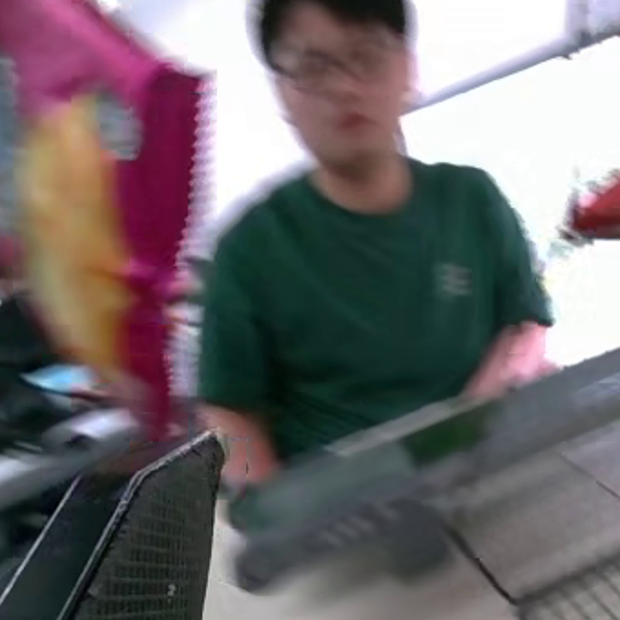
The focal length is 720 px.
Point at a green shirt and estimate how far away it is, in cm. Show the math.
Location: (345, 320)
Edges: (202, 354), (521, 230)
Size in the image = √((521 - 202)² + (354 - 230)²) = 342 px
True size ≈ 42.7 cm
Distance = focal length × true size / size in the image = 720 × 42.7 / 342 = 89.9 cm
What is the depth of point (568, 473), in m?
0.583
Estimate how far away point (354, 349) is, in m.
0.868
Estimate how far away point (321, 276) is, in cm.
85.4
